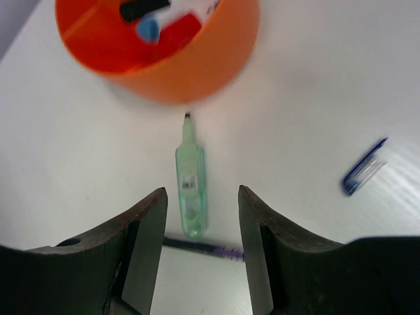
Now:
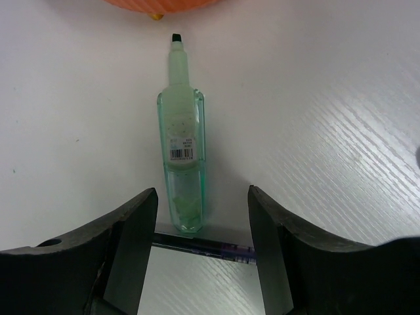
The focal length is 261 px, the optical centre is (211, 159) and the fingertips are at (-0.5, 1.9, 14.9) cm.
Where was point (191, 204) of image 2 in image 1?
[195, 218]
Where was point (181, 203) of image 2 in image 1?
[189, 218]
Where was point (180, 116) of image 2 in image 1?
[188, 162]
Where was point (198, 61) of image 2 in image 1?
[200, 128]
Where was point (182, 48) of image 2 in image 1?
[190, 121]
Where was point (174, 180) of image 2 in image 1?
[184, 203]
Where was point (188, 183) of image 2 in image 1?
[193, 204]
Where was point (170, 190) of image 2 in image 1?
[182, 209]
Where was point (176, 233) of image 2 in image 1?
[185, 239]
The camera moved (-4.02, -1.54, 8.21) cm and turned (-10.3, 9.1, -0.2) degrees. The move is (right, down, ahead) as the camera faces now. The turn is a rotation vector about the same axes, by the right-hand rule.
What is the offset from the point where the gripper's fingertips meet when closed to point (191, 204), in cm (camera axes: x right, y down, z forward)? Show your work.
Same point in image 1: (195, 218)
Lens distortion: small
With the camera's turn undone = (195, 218) rotated by (10.3, -9.1, 0.2) degrees = (153, 171)
Shift in x = 153 − 191 = -38 px
Pixels from centre = 153 − 211 = -58 px
Depth = (focal length × move right − pixels from centre × move ahead) ÷ shift = (261 × (-4.02) − (-58) × 8.21) ÷ (-38) = (-1049.22 − (-476.18)) ÷ (-38) = -573.04 ÷ (-38) = 15.1 cm
Right of the camera = (x − centre x) × depth ÷ focal length = (191 − 211) × 15.1 ÷ 261 = -1.2 cm
Down from the camera = (y − centre y) × depth ÷ focal length = (204 − 159) × 15.1 ÷ 261 = 2.6 cm
From the fingertips = (right, down, depth) − fingertips = (-1.2, 2.6, 15.1) − (-0.5, 1.9, 14.9) = (-0.7, 0.7, 0.2) cm
If I closed now, would that point be between the fingertips? yes
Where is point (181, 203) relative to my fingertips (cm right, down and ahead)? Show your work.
Same point in image 1: (189, 218)
Lens distortion: small
With the camera's turn undone = (189, 218) rotated by (10.3, -9.1, 0.2) degrees = (147, 171)
Shift in x = 147 − 181 = -34 px
Pixels from centre = 147 − 211 = -64 px
Depth = (focal length × move right − pixels from centre × move ahead) ÷ shift = (261 × (-4.02) − (-64) × 8.21) ÷ (-34) = (-1049.22 − (-525.44)) ÷ (-34) = -523.78 ÷ (-34) = 15.4 cm
Right of the camera = (x − centre x) × depth ÷ focal length = (181 − 211) × 15.4 ÷ 261 = -1.8 cm
Down from the camera = (y − centre y) × depth ÷ focal length = (203 − 159) × 15.4 ÷ 261 = 2.6 cm
From the fingertips = (right, down, depth) − fingertips = (-1.8, 2.6, 15.4) − (-0.5, 1.9, 14.9) = (-1.3, 0.7, 0.5) cm
If I closed now, would that point be between the fingertips? yes
